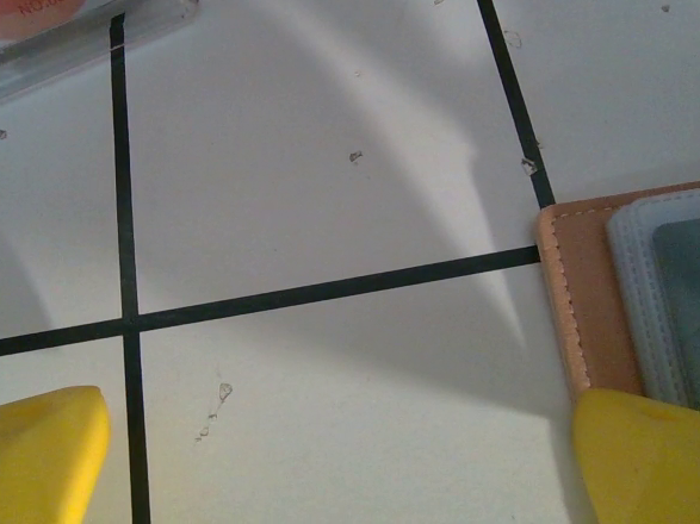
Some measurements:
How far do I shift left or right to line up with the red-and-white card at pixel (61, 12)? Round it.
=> My estimate is 3 inches left.
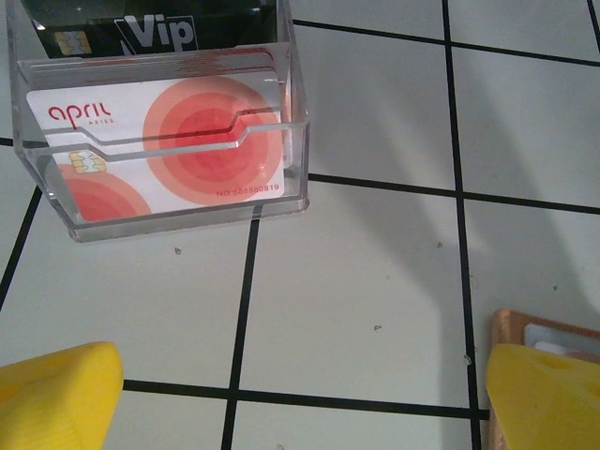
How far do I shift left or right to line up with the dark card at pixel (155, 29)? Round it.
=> My estimate is 2 inches left.
